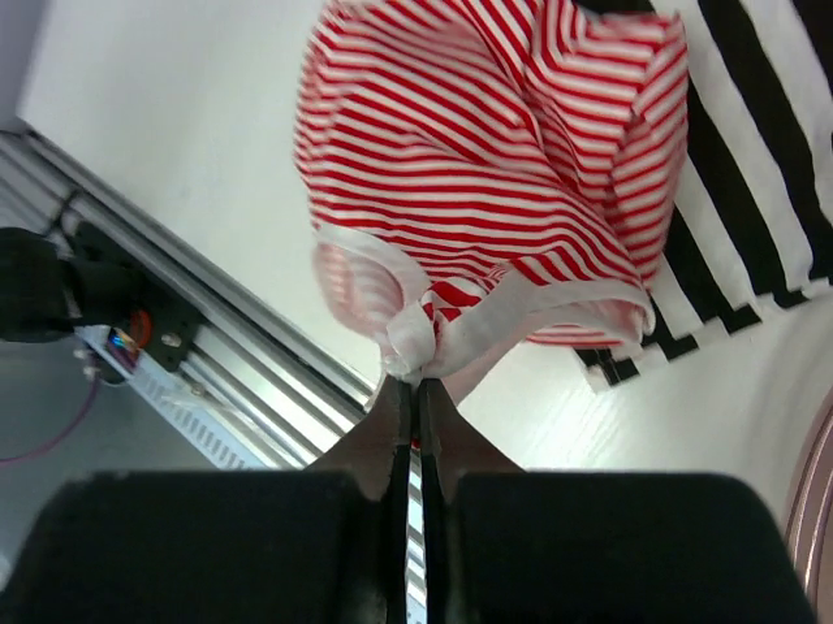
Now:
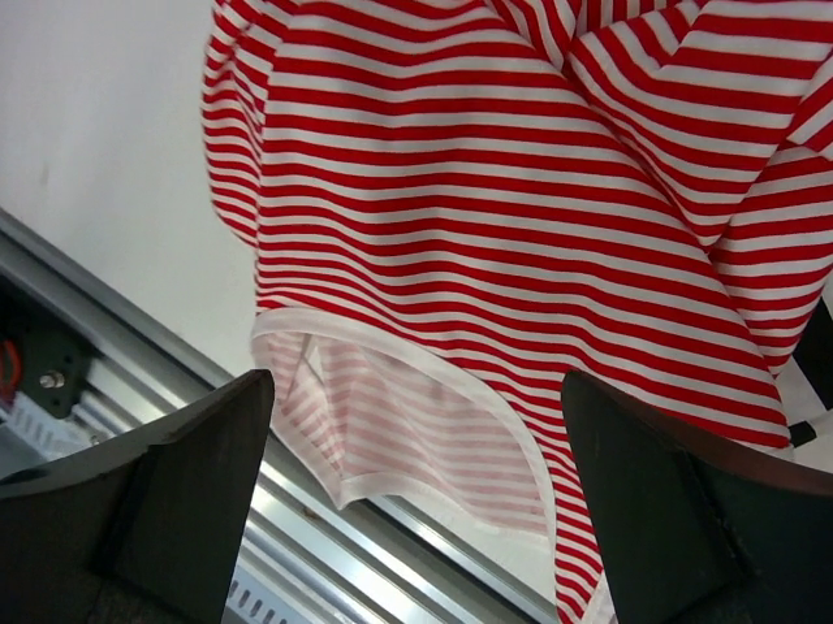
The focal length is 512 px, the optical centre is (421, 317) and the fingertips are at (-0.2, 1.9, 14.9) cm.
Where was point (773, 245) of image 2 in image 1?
[634, 186]
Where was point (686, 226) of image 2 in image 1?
[585, 177]
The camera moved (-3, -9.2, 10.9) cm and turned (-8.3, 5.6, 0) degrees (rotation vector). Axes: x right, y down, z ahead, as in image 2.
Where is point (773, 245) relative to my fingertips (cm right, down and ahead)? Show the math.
In image 1: (634, 186)
Lens distortion: small
Corrected for the turn = (634, 186) rotated by (8.3, -5.6, 0) degrees = (586, 110)
Parallax in x = 586 - 773 = -187 px
Pixels from centre = 586 - 421 = 165 px
Depth = (focal length * move right - pixels from centre * move ahead) / parallax = (512 * (-3) - 165 * 10.9) / (-187) = (-1536 - 1798.5) / (-187) = -3334.5 / (-187) = 17.8 cm
Right of the camera ≈ 12.4 cm
Down from the camera ≈ -2.6 cm
From the fingertips = (right, down, depth) - fingertips = (12.4, -2.6, 17.8) - (-0.2, 1.9, 14.9) = (12.6, -4.5, 2.9) cm
If I closed now, would that point be between the fingertips? no
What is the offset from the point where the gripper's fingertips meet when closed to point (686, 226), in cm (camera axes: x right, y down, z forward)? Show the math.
In image 1: (585, 177)
Lens distortion: small
Corrected for the turn = (585, 177) rotated by (8.3, -5.6, 0) degrees = (538, 98)
Parallax in x = 538 - 686 = -148 px
Pixels from centre = 538 - 421 = 117 px
Depth = (focal length * move right - pixels from centre * move ahead) / parallax = (512 * (-3) - 117 * 10.9) / (-148) = (-1536 - 1275.3) / (-148) = -2811.3 / (-148) = 19.0 cm
Right of the camera = (x - centre x) * depth / focal length = (686 - 421) * 19.0 / 512 = 9.8 cm
Down from the camera = (y - centre y) * depth / focal length = (226 - 317) * 19.0 / 512 = -3.4 cm
From the fingertips = (right, down, depth) - fingertips = (9.8, -3.4, 19.0) - (-0.2, 1.9, 14.9) = (10.0, -5.3, 4.1) cm
If I closed now, would that point be between the fingertips? no
